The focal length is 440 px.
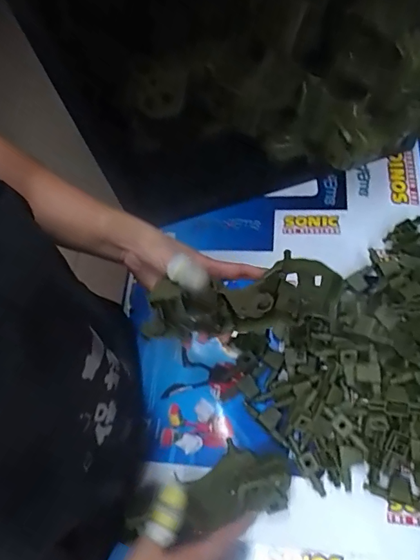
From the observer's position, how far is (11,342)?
0.24 meters

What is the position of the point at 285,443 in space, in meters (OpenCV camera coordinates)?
(0.084, 0.183, 0.486)

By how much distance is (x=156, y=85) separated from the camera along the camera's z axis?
1.755ft

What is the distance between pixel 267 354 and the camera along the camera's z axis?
532 mm

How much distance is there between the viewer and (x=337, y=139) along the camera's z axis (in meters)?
0.53

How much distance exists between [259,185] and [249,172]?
2.4 centimetres

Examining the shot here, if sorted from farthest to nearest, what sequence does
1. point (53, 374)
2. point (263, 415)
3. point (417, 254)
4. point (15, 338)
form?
point (417, 254) > point (263, 415) > point (53, 374) > point (15, 338)

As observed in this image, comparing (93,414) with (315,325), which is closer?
(93,414)

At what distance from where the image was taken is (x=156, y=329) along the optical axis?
41.0 centimetres

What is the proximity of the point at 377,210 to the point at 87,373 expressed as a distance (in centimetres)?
46.8

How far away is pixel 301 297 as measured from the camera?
43.4cm

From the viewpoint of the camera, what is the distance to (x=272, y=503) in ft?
1.47

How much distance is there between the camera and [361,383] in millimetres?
466

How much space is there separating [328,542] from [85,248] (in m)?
0.39

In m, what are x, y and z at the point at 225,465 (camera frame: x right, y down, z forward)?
(0.017, 0.195, 0.459)

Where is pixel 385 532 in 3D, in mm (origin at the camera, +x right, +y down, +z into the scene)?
(180, 259, 447)

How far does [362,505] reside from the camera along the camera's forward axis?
18.05 inches

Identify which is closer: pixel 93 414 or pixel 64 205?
pixel 93 414

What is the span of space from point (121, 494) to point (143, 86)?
0.46 m

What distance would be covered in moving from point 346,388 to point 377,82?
0.36 m

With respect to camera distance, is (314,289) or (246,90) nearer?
(314,289)

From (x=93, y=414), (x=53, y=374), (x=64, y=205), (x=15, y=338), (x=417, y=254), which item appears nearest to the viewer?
(x=15, y=338)

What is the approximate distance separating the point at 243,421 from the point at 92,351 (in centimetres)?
26.3
